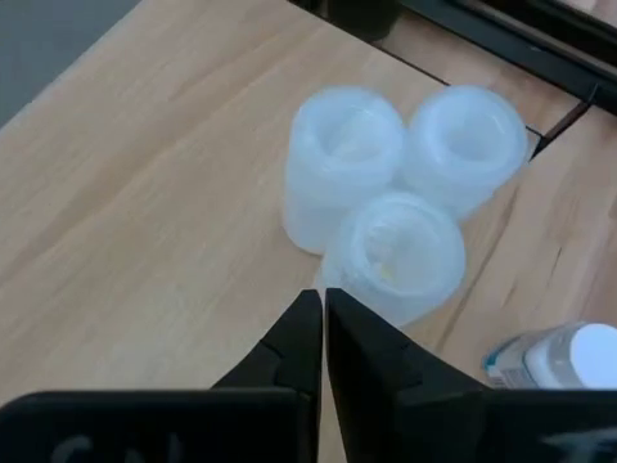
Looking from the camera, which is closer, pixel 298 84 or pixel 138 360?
pixel 138 360

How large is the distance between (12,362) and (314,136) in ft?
0.416

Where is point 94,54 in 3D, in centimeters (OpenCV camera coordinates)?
(-9.7, -8.0, 18.3)

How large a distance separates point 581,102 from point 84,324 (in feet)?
1.433

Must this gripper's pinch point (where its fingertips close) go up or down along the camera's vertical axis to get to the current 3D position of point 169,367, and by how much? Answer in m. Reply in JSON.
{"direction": "down", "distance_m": 0.027}

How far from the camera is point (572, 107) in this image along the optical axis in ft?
1.276

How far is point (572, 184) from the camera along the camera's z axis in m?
0.360

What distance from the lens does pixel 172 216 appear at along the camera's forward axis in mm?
160

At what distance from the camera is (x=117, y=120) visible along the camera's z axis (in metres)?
0.172

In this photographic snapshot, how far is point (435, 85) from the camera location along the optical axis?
0.640 ft

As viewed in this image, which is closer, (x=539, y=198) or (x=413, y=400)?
(x=413, y=400)

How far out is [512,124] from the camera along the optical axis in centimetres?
11.7

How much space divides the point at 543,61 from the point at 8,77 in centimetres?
146.4

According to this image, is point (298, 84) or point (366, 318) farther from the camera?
point (298, 84)

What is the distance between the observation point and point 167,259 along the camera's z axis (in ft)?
0.504

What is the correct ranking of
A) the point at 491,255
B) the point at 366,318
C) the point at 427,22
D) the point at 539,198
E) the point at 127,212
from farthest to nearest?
the point at 427,22 → the point at 539,198 → the point at 491,255 → the point at 127,212 → the point at 366,318

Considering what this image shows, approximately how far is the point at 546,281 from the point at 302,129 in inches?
11.41

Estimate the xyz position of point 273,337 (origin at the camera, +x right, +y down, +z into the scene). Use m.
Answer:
(-0.007, 0.020, 0.076)

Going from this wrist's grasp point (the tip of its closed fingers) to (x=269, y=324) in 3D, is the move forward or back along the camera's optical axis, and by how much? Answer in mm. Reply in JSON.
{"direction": "forward", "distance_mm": 39}

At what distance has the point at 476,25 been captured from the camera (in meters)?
0.400

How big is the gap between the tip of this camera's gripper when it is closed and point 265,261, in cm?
5.2

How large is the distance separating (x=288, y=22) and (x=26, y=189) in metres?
0.139

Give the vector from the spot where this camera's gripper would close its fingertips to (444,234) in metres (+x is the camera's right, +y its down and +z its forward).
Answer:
(0.033, -0.019, 0.004)

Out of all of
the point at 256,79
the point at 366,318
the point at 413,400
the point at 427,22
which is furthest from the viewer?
the point at 427,22

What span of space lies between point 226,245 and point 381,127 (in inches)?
2.93

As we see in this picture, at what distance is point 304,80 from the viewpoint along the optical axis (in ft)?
0.622

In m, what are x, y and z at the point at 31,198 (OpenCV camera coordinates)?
(-0.109, -0.013, 0.156)
